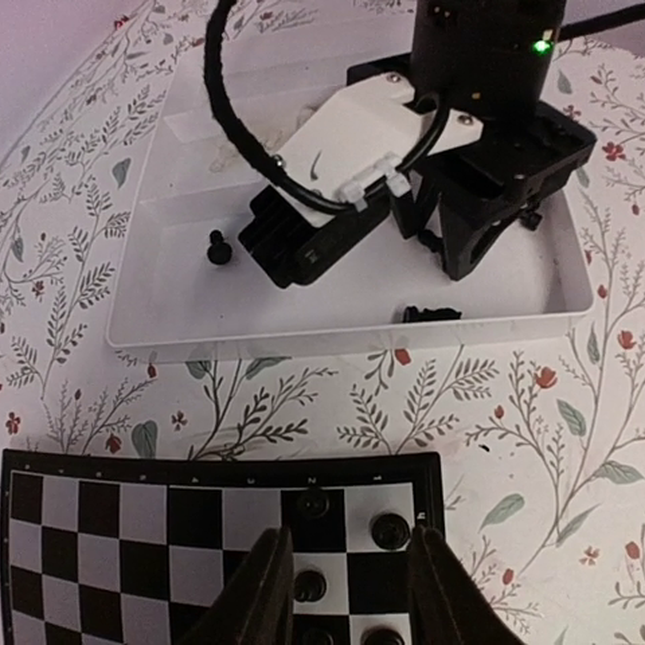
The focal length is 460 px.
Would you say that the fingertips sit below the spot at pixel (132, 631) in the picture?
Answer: no
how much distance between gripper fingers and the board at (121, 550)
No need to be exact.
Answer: 19 centimetres
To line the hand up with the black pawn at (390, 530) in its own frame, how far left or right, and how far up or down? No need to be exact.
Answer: right: 2 centimetres, down: 9 centimetres
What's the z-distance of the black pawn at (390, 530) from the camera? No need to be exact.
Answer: 20 centimetres
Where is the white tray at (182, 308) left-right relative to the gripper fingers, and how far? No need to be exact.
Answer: left: 11 centimetres
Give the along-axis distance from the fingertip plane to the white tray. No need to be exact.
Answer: 19 centimetres
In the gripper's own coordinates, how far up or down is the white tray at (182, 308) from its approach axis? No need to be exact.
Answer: down: 3 centimetres
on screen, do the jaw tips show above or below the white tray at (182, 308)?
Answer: below
